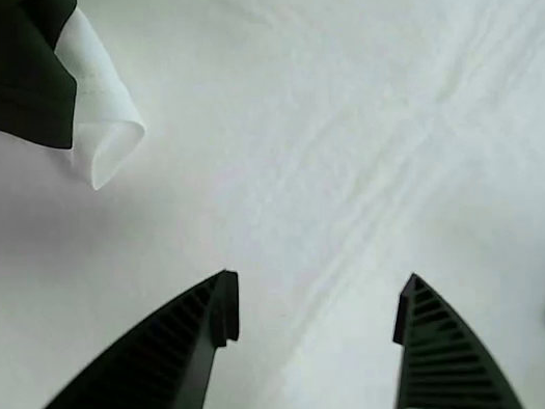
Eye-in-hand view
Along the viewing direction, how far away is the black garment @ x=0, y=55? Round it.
about 15 centimeters
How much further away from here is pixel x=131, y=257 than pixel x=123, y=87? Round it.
about 4 centimeters
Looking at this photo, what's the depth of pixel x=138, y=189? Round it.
about 20 centimeters
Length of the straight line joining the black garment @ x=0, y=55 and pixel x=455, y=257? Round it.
about 20 centimeters
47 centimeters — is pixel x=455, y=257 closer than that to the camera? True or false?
true
